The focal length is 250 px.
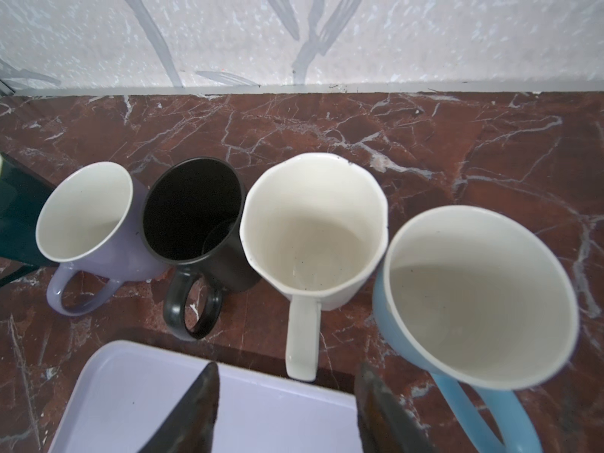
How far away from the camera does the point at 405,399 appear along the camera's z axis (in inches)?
7.93

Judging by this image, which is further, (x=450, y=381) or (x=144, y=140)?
(x=144, y=140)

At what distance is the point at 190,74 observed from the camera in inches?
15.50

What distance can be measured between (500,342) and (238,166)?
27.9 cm

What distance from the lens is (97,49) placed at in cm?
37.7

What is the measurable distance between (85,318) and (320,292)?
0.272 meters

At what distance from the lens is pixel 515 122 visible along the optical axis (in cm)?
29.2

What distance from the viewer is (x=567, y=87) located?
1.027ft

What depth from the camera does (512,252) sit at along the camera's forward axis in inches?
5.55

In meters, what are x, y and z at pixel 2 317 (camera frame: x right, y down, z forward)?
(-0.336, 0.095, 0.261)

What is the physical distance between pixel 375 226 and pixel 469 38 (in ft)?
0.972

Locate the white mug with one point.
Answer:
[313,227]

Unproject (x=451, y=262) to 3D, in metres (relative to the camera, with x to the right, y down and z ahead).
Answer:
(0.099, 0.023, 0.177)

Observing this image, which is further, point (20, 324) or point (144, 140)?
point (144, 140)

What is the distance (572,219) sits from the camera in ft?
0.803

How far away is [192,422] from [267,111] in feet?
1.102

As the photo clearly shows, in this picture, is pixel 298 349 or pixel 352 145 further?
pixel 352 145

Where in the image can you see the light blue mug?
(480, 293)

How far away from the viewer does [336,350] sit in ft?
0.718
